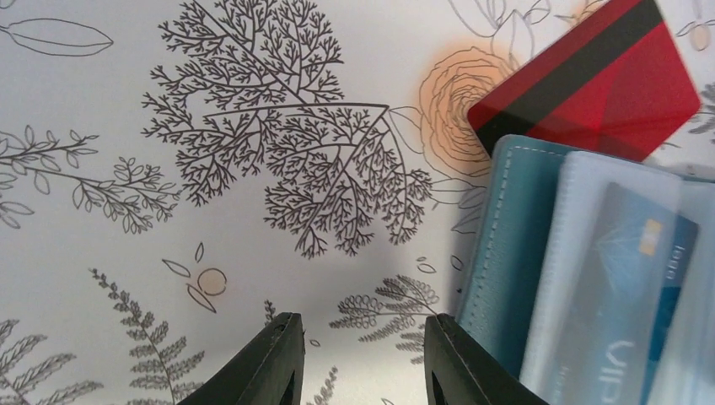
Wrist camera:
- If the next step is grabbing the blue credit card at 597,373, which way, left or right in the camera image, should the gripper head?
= right
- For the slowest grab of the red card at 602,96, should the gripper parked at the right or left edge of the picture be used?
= left
